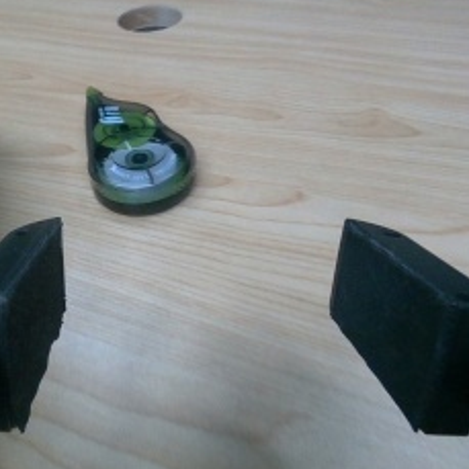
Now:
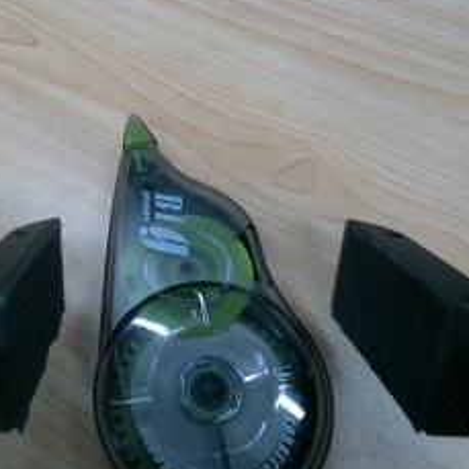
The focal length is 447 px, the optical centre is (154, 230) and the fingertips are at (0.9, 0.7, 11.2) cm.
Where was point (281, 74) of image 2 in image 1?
[165, 66]
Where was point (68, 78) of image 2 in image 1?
[52, 88]
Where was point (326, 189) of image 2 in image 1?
[196, 103]
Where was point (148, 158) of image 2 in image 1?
[99, 98]
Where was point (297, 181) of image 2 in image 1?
[179, 103]
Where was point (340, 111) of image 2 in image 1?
[199, 75]
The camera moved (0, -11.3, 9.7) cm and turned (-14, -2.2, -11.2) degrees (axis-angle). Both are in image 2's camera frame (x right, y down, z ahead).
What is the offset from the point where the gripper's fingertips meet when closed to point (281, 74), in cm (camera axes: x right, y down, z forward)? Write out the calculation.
Match in image 1: (165, 66)
Lens distortion: small
Without the rotation = (165, 66) rotated by (14, 2.2, 11.2) degrees = (232, -65)
Disparity in y = -65 - 74 = -139 px
Pixels from centre = -65 - 230 = -295 px
Depth = (focal length * move down - pixels from centre * move ahead) / disparity = (447 * (-11.3) - (-295) * 9.7) / (-139) = (-5051.1 - (-2861.5)) / (-139) = -2189.6 / (-139) = 15.8 cm
Right of the camera = (x - centre x) * depth / focal length = (281 - 154) * 15.8 / 447 = 4.5 cm
Down from the camera = (y - centre y) * depth / focal length = (74 - 230) * 15.8 / 447 = -5.5 cm
From the fingertips = (right, down, depth) - fingertips = (4.5, -5.5, 15.8) - (0.9, 0.7, 11.2) = (3.6, -6.2, 4.6) cm
If I closed now, would that point be between the fingertips? no
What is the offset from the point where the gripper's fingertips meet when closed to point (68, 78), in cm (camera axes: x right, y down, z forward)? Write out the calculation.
Match in image 1: (52, 88)
Lens distortion: small
Without the rotation = (52, 88) rotated by (14, 2.2, 11.2) degrees = (103, -61)
Disparity in y = -61 - 78 = -139 px
Pixels from centre = -61 - 230 = -291 px
Depth = (focal length * move down - pixels from centre * move ahead) / disparity = (447 * (-11.3) - (-291) * 9.7) / (-139) = (-5051.1 - (-2822.7)) / (-139) = -2228.4 / (-139) = 16.0 cm
Right of the camera = (x - centre x) * depth / focal length = (68 - 154) * 16.0 / 447 = -3.1 cm
Down from the camera = (y - centre y) * depth / focal length = (78 - 230) * 16.0 / 447 = -5.4 cm
From the fingertips = (right, down, depth) - fingertips = (-3.1, -5.4, 16.0) - (0.9, 0.7, 11.2) = (-4.0, -6.1, 4.8) cm
If I closed now, would that point be between the fingertips? no
